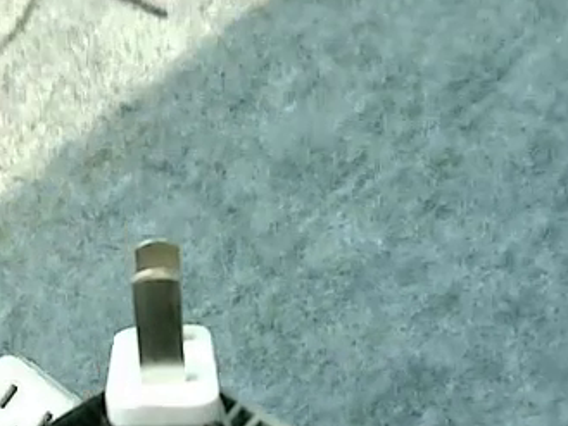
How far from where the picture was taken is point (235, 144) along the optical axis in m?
0.247

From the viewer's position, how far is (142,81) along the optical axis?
0.252 metres

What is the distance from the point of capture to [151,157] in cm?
24.4

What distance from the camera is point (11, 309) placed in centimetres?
22.7

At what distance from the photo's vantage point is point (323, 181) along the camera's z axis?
0.244 meters

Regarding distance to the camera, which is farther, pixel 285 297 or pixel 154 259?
pixel 285 297

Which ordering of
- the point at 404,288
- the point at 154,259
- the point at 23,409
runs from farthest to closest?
the point at 404,288, the point at 23,409, the point at 154,259

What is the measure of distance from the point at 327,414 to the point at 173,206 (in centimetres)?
7.8

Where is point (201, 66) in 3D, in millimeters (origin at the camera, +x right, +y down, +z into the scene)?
(-27, -47, 255)

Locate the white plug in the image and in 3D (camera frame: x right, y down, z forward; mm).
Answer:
[154, 388], at (-19, 26, 113)

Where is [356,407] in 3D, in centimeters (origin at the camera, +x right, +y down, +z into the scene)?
(2.1, 5.5, 22.1)

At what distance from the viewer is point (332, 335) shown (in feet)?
0.748

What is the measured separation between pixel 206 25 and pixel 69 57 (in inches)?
1.79

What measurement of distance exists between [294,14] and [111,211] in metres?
0.087

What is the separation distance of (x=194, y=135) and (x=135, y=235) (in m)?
0.037

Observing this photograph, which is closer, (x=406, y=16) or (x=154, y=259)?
(x=154, y=259)

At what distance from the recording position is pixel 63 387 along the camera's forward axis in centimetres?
21.9

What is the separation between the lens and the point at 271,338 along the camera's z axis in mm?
227
